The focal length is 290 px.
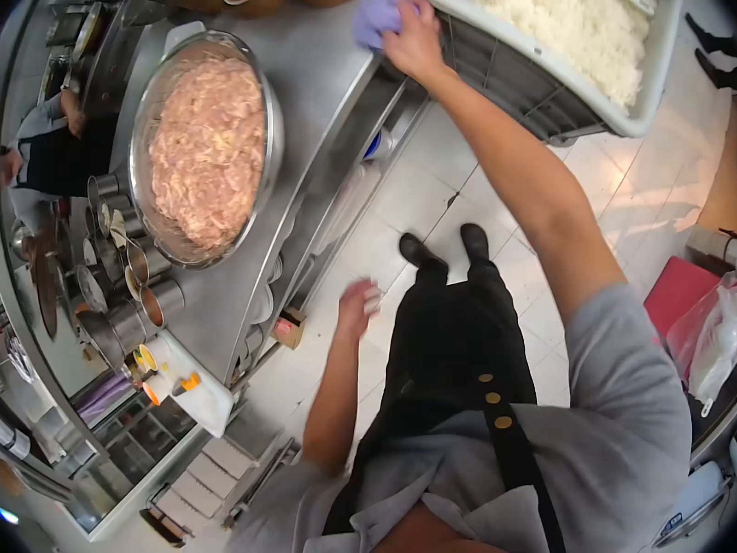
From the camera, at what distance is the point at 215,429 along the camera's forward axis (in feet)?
2.703

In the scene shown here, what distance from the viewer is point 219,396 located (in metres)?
0.723

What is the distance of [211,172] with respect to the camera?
366 millimetres

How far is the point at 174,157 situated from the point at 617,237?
1.614 metres

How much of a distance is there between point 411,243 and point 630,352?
1.061 meters

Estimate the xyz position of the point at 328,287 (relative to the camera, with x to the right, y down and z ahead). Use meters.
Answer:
(-0.212, 0.059, 1.496)

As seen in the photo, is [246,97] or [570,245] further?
[246,97]

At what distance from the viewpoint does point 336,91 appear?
36.6cm

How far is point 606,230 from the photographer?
942 millimetres

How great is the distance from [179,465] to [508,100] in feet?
7.629

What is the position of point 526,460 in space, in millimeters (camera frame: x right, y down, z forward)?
(118, 139, 156)

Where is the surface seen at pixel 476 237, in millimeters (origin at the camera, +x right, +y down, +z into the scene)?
(430, -154, 1069)

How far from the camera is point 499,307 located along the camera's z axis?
62.9 centimetres

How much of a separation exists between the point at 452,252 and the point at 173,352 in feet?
3.808

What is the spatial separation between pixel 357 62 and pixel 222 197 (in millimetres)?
285

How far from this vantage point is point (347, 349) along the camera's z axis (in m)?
0.507

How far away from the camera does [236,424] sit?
2277 mm

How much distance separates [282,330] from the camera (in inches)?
49.52

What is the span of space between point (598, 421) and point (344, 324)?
1.500 ft
